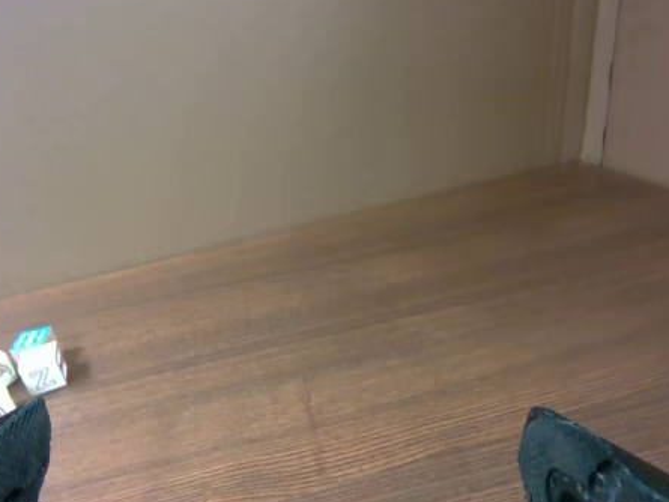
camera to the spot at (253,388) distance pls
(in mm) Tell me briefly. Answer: The camera is separated from the spot at (253,388) by 376mm.
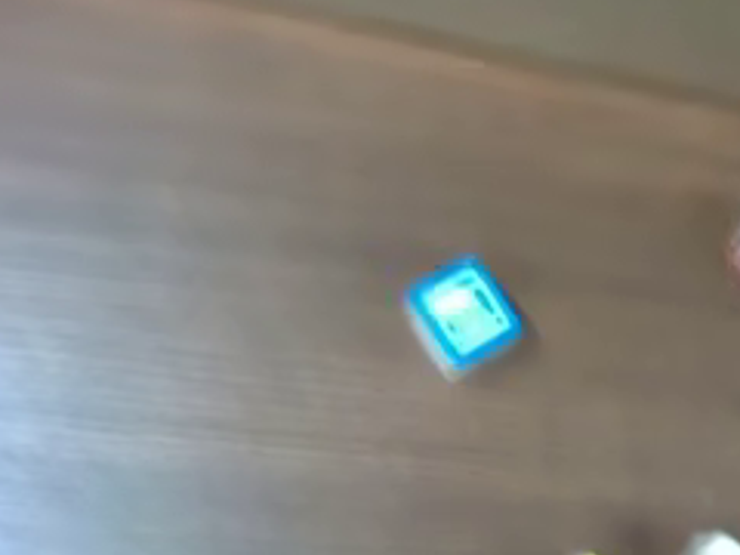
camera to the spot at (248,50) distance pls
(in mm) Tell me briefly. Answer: The camera is separated from the spot at (248,50) by 440mm.
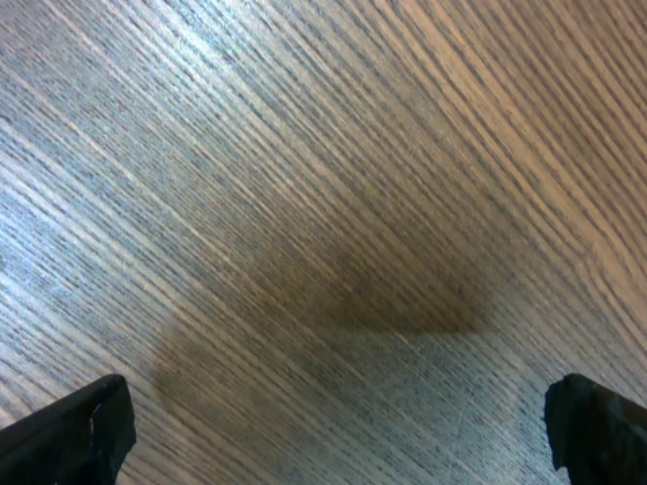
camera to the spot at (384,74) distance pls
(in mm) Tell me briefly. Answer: The camera is separated from the spot at (384,74) by 103mm.
